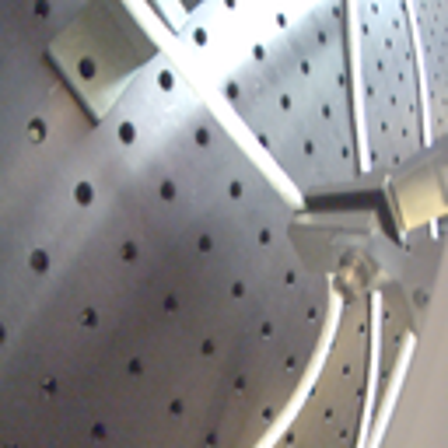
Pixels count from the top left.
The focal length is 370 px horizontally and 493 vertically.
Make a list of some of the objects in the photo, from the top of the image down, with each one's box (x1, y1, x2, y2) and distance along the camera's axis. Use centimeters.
- white metal rod: [122, 0, 304, 210]; 11.7 cm
- perforated metal panel: [0, 0, 420, 448]; 14.8 cm
- metal bracket: [49, 0, 189, 122]; 12.8 cm
- white metal rod: [346, 0, 371, 172]; 22.5 cm
- white metal rod: [368, 332, 416, 448]; 26.8 cm

